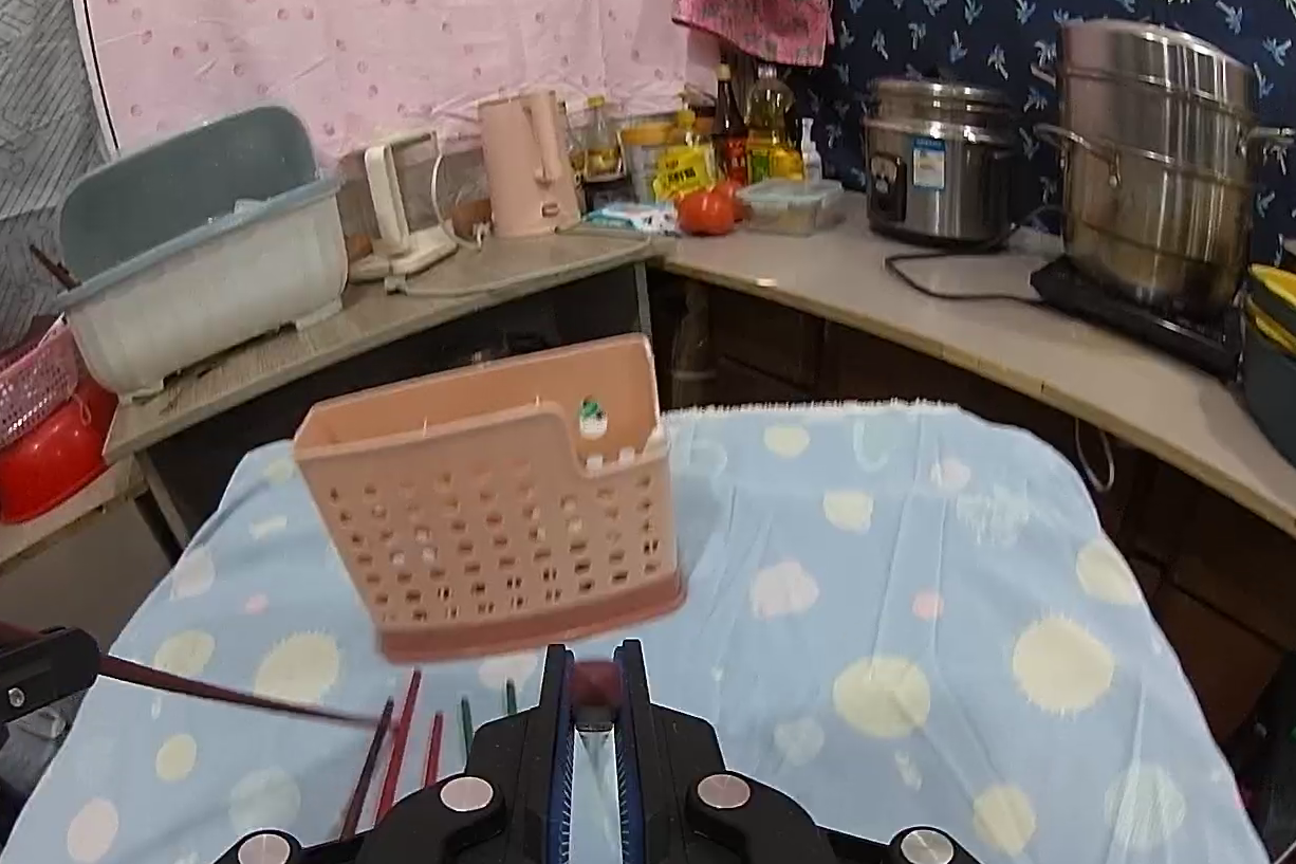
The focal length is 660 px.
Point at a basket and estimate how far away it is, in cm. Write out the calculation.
Pixel: (495, 507)
Endpoints: (333, 541), (668, 473)
Apparent size = √((668 - 333)² + (541 - 473)²) = 342 px
Actual size ≈ 17.8 cm
Depth = focal length · actual size / apparent size = 660 · 17.8 / 342 = 34.4 cm
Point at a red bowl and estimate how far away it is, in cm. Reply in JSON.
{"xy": [54, 459], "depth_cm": 67.8}
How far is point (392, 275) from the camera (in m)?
0.904
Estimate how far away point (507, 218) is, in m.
1.017
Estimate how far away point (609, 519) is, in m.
0.336
